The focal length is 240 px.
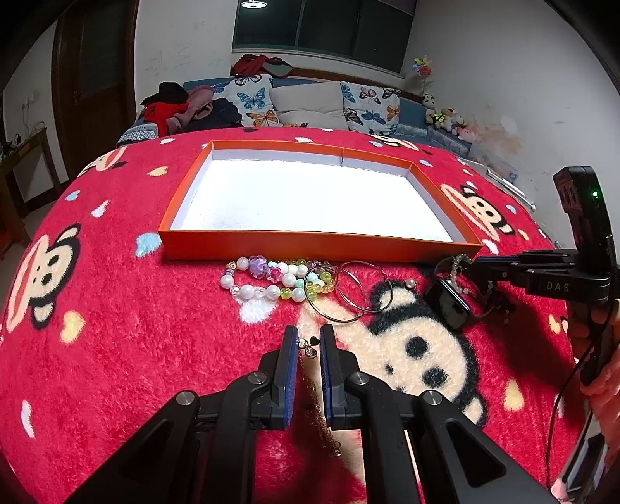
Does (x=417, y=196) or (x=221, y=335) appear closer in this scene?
(x=221, y=335)

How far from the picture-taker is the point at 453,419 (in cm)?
5.0

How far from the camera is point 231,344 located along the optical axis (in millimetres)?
135

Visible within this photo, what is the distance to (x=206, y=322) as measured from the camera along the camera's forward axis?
0.141m

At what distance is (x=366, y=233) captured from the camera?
0.224 meters

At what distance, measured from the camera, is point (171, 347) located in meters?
0.125

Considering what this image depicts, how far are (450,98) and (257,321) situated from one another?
2.722 meters

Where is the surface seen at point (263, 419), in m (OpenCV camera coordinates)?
(-0.015, 0.046, 0.062)

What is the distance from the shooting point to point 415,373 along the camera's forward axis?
5.40 inches

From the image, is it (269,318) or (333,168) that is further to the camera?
(333,168)

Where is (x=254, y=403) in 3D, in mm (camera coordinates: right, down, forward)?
(-18, 43, 67)

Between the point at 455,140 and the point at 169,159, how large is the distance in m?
2.238

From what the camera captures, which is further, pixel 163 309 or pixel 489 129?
pixel 489 129

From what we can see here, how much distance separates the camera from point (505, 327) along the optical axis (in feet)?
0.560

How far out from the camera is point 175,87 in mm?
940

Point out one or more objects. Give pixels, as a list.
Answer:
- pearl bracelet [267,281]
- thin chain [310,349]
- hoops [349,297]

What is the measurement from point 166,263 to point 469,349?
0.252 m

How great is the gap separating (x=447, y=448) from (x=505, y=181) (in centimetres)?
85.6
